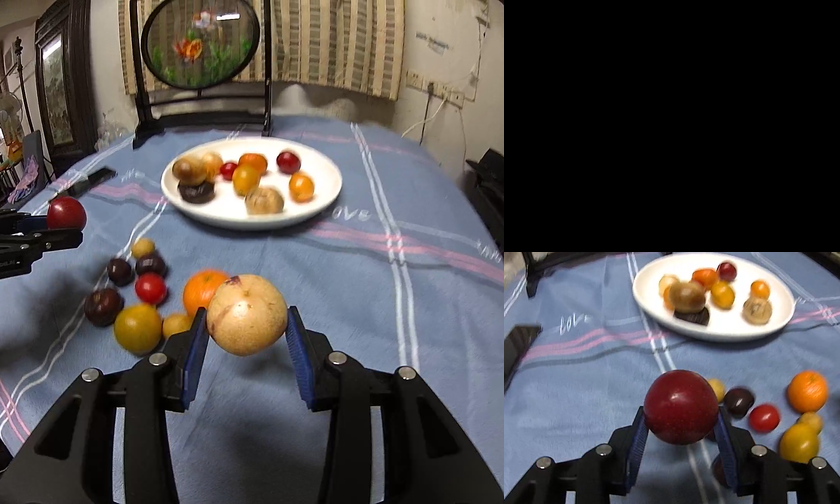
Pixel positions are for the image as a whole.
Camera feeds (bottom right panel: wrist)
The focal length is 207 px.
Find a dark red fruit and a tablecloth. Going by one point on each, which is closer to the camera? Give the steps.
Dark red fruit: pixel (681, 407), depth: about 9.8 cm
Tablecloth: pixel (580, 387), depth: about 21.2 cm
Compare the depths: 9.8 < 21.2
Closer to the camera: dark red fruit
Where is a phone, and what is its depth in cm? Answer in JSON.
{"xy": [506, 364], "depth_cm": 22.2}
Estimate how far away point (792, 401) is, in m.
0.19
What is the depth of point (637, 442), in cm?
8.8
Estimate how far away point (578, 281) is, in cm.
37.0
